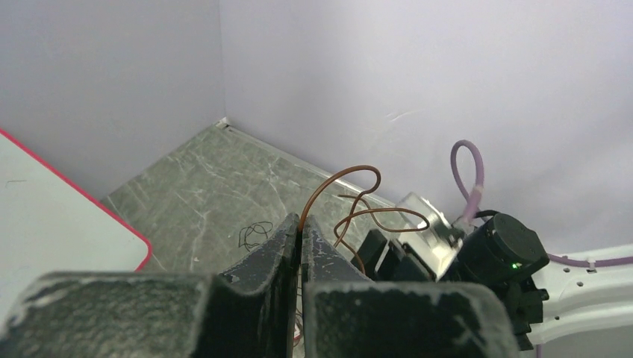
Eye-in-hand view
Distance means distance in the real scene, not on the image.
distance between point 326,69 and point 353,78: 6.3cm.
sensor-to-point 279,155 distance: 83.7cm.
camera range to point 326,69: 69.1cm.
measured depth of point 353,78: 67.4cm.
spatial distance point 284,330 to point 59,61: 61.3cm.
